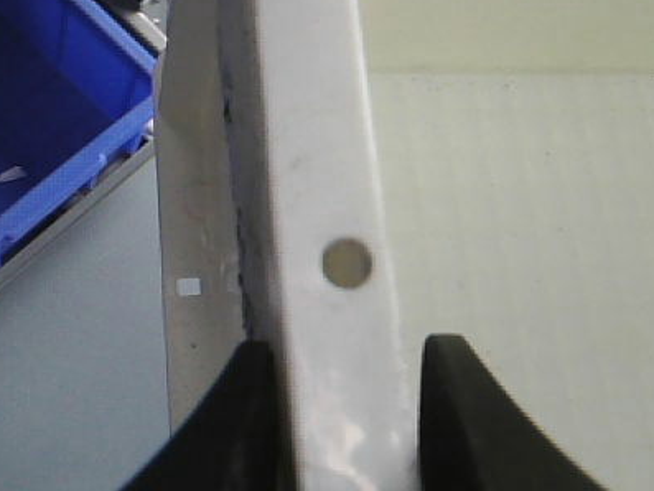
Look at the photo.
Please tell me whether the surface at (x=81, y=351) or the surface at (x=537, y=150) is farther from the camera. the surface at (x=81, y=351)
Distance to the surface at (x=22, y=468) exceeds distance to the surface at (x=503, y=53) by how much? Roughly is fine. roughly 751 mm
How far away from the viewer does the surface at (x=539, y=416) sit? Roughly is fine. roughly 316 mm
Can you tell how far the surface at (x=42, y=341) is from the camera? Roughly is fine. roughly 1105 mm
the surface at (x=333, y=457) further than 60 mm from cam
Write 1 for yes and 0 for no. 1
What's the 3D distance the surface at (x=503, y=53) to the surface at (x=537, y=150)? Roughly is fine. roughly 51 mm
